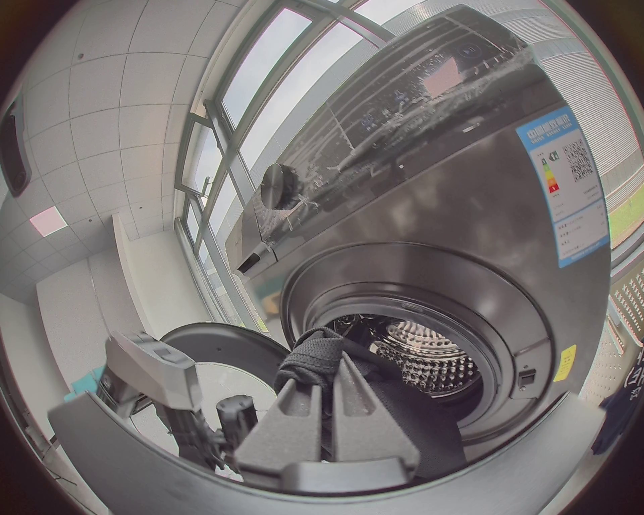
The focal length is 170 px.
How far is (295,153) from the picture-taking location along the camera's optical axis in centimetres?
18.2

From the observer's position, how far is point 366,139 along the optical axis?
4.86 inches

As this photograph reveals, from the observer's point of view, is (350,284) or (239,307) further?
(239,307)

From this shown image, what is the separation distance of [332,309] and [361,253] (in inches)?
3.92

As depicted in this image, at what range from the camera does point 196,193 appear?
7.661 ft

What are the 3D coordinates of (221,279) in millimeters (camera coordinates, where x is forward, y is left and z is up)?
(2406, 1522, -342)

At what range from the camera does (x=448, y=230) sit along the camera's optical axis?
0.12 m

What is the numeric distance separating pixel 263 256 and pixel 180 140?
2701 mm

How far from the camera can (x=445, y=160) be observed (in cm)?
10.0

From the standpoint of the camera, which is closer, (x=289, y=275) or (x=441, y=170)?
(x=441, y=170)

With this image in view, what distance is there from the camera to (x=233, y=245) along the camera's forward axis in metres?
0.36

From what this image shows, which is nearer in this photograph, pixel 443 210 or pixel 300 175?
pixel 443 210

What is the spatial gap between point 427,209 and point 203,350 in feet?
1.43

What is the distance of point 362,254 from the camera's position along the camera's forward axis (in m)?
0.18

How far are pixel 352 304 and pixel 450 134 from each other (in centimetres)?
19.7

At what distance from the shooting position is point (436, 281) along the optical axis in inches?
5.63

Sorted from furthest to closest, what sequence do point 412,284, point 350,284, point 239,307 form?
point 239,307
point 350,284
point 412,284

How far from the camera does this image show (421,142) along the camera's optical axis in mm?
104

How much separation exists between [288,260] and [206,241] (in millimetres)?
2825

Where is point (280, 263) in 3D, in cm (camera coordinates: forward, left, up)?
(26.5, 6.4, -1.0)

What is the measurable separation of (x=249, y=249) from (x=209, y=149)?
238.2 centimetres

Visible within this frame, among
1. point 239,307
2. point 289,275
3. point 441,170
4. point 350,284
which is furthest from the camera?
point 239,307

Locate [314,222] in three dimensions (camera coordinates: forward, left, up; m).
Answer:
(0.196, 0.009, 0.039)
